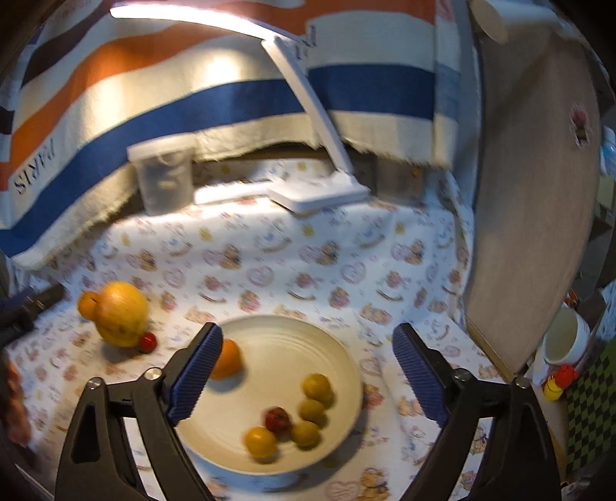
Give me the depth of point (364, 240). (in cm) 32.0
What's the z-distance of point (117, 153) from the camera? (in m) 0.224
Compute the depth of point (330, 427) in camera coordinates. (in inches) 6.8
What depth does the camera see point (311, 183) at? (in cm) 32.2
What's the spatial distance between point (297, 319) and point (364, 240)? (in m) 0.140
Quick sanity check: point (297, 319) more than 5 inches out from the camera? yes
